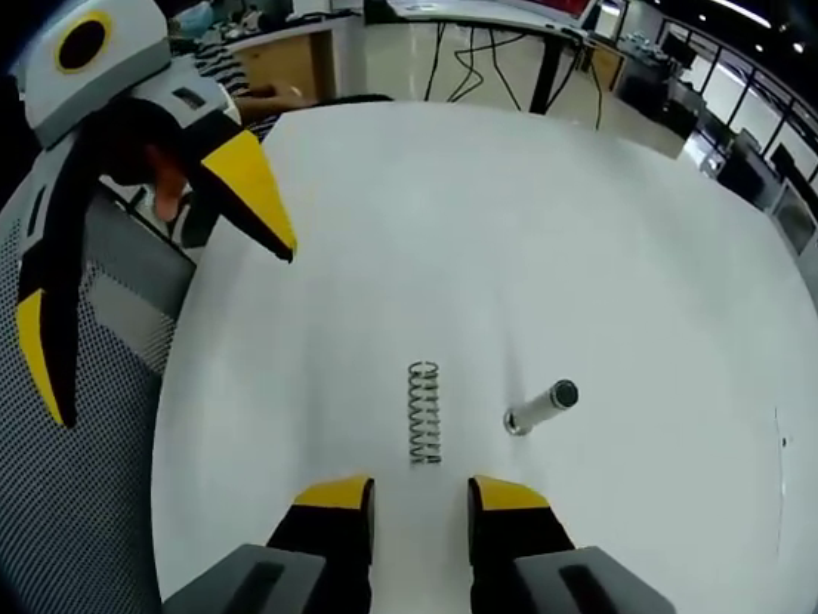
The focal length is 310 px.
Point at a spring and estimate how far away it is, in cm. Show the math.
Position in the image: (422, 372)
Edge pixels: (423, 361), (425, 462)
Size in the image = √((425 - 423)² + (462 - 361)²) = 101 px
True size ≈ 5.4 cm
Depth = focal length × true size / size in the image = 310 × 5.4 / 101 = 16.6 cm
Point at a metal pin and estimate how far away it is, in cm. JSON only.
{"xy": [561, 397], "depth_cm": 10.6}
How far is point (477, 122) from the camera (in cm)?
30.1
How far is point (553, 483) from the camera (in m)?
0.14
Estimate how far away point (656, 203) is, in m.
0.26
